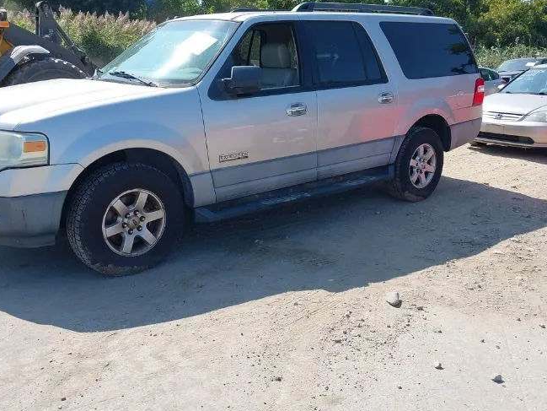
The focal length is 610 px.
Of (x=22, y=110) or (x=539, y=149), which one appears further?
(x=539, y=149)

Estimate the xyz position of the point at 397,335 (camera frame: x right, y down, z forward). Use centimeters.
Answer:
(81, 85, 404)

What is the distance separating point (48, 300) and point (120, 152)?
4.15 feet

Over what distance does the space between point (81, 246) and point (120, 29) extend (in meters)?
19.4

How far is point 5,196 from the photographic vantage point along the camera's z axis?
169 inches

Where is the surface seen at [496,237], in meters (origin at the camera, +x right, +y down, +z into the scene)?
(2.16, 0.31, 6.03)

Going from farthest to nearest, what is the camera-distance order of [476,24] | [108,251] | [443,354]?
[476,24]
[108,251]
[443,354]

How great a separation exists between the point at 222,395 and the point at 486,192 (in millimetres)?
5373

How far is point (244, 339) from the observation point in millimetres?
3934

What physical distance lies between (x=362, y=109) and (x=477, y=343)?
2.91 m

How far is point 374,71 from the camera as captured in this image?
6.40m

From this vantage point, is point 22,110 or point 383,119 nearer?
point 22,110

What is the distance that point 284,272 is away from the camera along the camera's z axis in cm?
503

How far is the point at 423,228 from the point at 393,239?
52 cm

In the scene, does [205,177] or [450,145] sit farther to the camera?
[450,145]

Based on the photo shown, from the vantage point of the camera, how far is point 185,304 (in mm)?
4415

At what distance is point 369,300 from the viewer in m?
4.52

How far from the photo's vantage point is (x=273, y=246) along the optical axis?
561 centimetres

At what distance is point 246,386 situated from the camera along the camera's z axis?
3.42m

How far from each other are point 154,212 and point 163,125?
0.69 metres

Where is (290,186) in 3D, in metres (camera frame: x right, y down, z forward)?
(0.16, -0.18, 5.82)

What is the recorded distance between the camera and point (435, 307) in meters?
4.45

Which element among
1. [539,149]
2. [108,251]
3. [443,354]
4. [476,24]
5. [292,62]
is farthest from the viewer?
[476,24]
